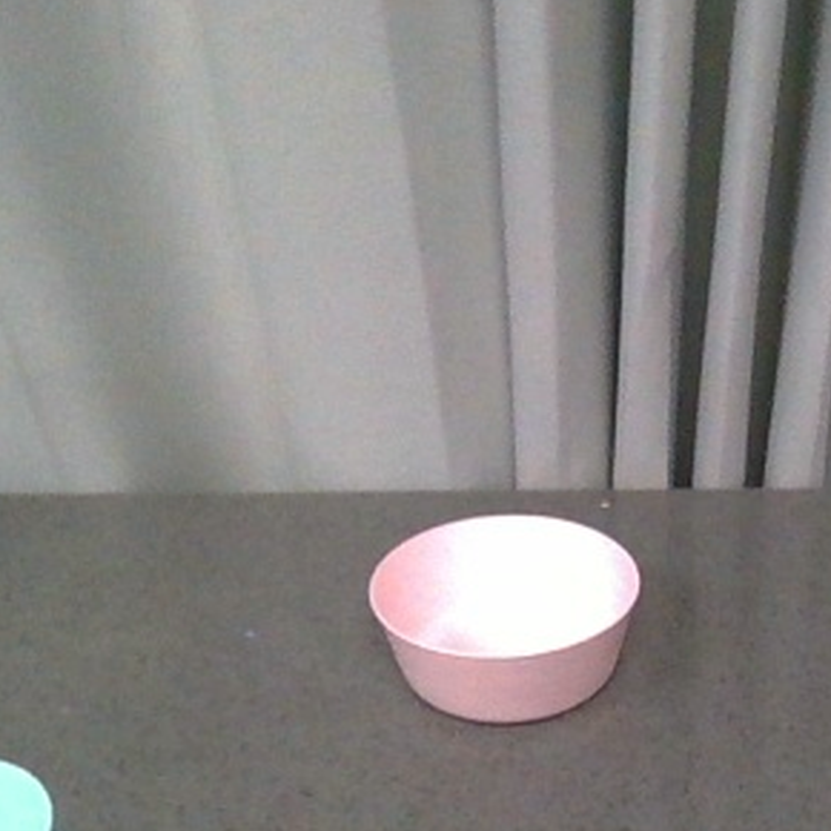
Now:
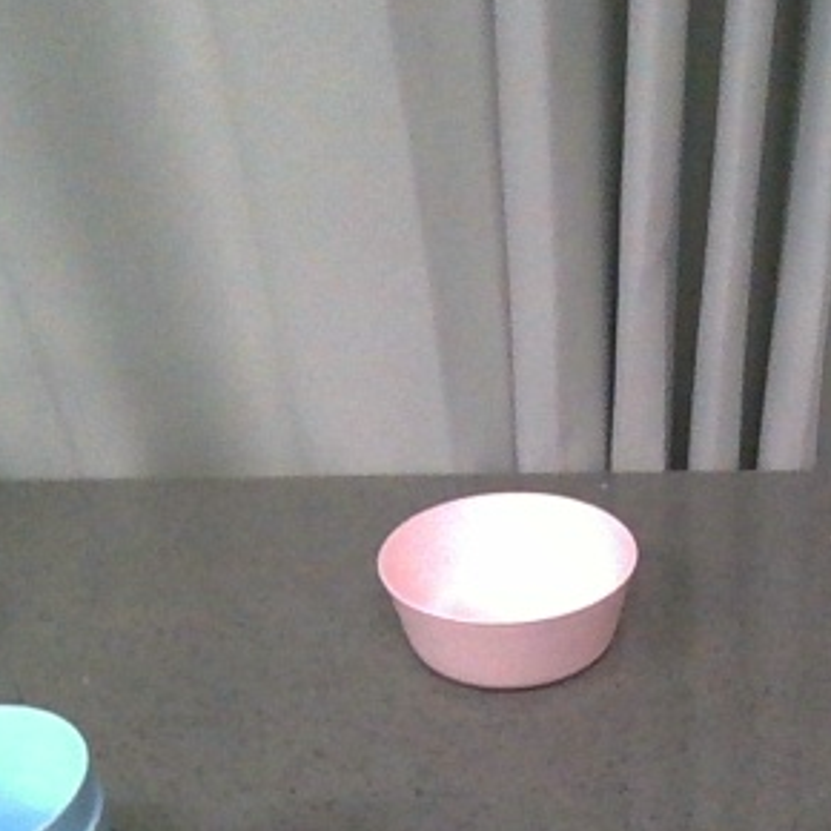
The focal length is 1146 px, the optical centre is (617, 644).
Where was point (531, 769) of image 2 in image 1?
[528, 810]
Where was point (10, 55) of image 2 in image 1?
out of view
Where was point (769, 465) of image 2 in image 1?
[776, 481]
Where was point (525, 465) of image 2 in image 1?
[524, 480]
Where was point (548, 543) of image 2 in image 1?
[547, 569]
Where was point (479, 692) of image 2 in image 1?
[475, 726]
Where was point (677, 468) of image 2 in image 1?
[681, 484]
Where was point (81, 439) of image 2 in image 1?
[67, 453]
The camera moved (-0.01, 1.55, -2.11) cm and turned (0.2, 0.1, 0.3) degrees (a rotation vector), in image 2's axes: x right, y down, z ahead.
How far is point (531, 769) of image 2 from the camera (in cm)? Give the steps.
Match in image 1: (528, 810)
Lens distortion: small
With the camera's turn undone = (528, 810) rotated by (-0.2, -0.1, -0.3) degrees = (527, 815)
Shift in y = 815 − 769 = 46 px
Pixels from centre = 815 − 644 = 171 px
Depth = (focal length × move down − pixels from centre × move ahead) / shift = (1146 × 1.55 − 171 × (-2.11)) / 46 = (1776.3 − (-360.81)) / 46 = 2137.11 / 46 = 46.5 cm
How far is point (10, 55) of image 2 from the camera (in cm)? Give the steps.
Match in image 1: out of view, so can't triangulate
Depth ≈ 57.2 cm
